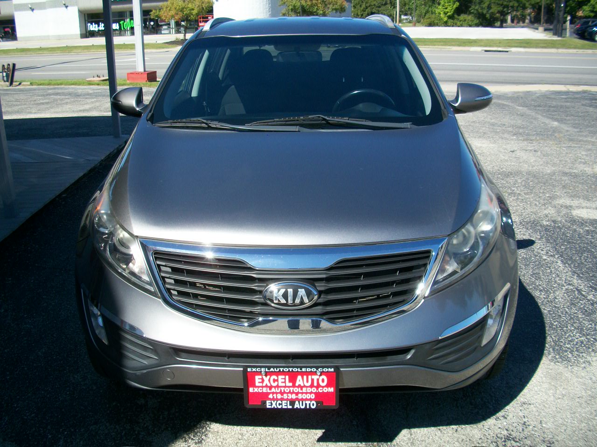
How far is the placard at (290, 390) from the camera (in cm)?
199.4
